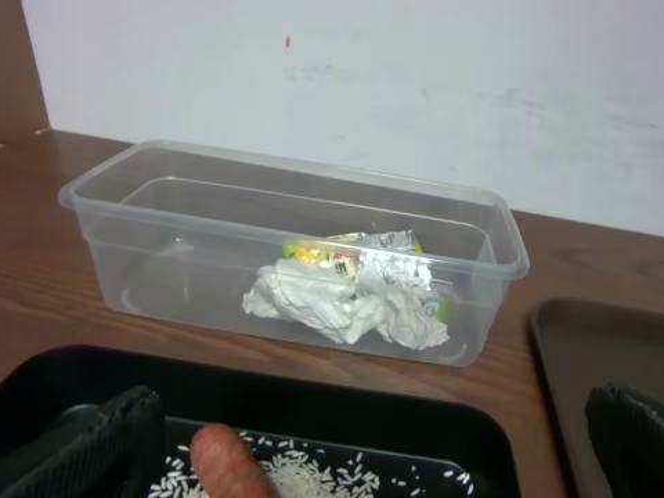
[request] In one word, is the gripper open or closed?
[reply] Open
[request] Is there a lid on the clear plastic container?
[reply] No, it has no lid.
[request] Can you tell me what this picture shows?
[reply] A clear plastic container holding crumpled white tissue and shiny wrappers sits on a brown wood-grain table, behind a black tray with scattered white rice-like grains and a reddish, elongated object.
[request] Between the point at x=121, y=206 and the point at x=497, y=255, how much farther out is the latter?
[reply] 48 mm
[request] which one closer to camera, the point at x=11, y=471 or the point at x=423, y=340?
[reply] the point at x=11, y=471
